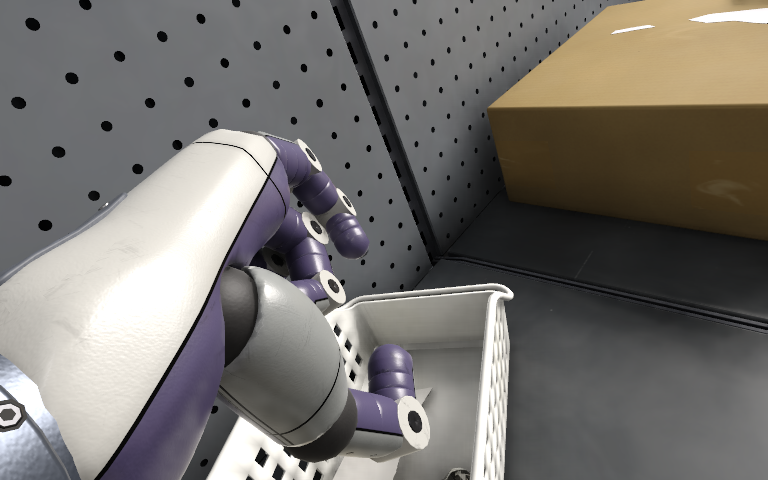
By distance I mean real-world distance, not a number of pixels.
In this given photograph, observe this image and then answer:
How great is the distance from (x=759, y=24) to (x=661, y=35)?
0.222ft

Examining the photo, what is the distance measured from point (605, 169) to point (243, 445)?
0.320m

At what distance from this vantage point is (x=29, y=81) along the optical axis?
20.9 cm

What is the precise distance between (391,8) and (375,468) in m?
0.318

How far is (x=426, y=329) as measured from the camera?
34.0cm

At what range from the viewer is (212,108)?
0.270m

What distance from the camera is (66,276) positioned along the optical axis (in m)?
0.074

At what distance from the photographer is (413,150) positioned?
397 mm

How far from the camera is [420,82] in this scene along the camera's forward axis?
390mm

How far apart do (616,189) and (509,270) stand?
10.5 cm

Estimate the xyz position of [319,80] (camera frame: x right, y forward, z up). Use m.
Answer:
(-0.044, 0.319, 0.109)

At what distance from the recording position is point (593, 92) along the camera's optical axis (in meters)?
0.361

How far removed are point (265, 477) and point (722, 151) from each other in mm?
337

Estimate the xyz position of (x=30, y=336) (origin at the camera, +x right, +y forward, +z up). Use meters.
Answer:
(-0.050, 0.066, -0.014)

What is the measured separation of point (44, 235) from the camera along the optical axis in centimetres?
22.2

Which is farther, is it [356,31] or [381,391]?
[356,31]

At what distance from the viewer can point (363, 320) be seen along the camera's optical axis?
351 mm

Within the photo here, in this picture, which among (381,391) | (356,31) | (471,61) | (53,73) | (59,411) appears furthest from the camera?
(471,61)

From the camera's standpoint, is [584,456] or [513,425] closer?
[584,456]

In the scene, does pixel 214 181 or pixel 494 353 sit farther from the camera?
pixel 494 353

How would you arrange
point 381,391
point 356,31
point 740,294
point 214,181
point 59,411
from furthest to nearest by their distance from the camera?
point 356,31 > point 740,294 > point 381,391 > point 214,181 > point 59,411

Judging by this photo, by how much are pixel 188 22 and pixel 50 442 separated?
249mm

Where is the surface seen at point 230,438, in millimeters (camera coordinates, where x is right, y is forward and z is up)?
(-75, 227, -97)
